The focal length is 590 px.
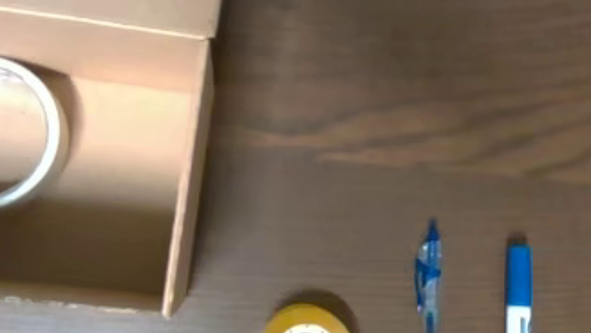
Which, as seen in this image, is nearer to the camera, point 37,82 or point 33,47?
point 33,47

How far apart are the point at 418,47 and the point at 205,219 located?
18.3 centimetres

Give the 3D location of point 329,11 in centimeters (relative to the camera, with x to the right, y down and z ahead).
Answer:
(2.3, -10.4, 39.7)

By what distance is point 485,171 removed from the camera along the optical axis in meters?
0.393

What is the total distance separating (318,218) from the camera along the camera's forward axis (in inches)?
14.86

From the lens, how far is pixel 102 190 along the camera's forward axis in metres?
0.363

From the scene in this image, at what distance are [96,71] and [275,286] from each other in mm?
171

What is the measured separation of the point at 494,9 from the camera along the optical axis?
410mm

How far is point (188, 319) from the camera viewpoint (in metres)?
0.361

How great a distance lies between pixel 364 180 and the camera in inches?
15.12

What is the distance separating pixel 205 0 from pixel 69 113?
0.434 ft

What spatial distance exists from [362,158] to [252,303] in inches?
4.60

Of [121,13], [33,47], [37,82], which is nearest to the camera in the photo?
[121,13]

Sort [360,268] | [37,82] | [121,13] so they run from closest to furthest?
1. [121,13]
2. [37,82]
3. [360,268]

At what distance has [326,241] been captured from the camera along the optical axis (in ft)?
1.234

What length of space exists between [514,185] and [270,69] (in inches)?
7.12

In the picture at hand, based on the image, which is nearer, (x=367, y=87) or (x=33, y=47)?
(x=33, y=47)

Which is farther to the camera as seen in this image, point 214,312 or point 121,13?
point 214,312

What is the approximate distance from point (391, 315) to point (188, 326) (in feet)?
0.420

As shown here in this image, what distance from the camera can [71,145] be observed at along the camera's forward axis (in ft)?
1.198

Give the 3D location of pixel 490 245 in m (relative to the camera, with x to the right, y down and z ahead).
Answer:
(0.129, 0.052, 0.387)

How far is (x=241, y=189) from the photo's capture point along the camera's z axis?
1.229ft

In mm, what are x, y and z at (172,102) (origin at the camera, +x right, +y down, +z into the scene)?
(-78, -41, 374)
